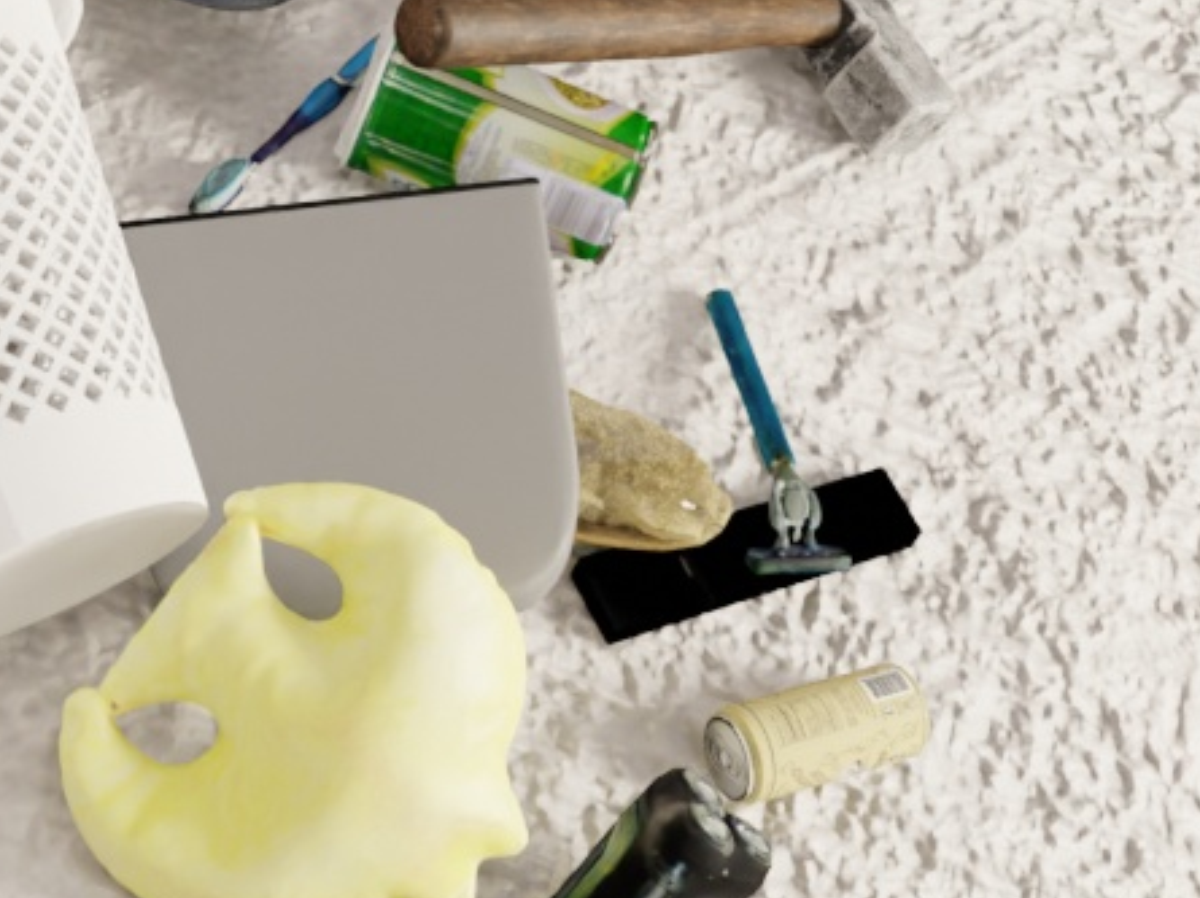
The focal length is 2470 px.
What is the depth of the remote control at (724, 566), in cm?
98.9
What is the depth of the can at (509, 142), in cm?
102.3
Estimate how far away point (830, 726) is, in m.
0.922
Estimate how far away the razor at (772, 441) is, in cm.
100.6
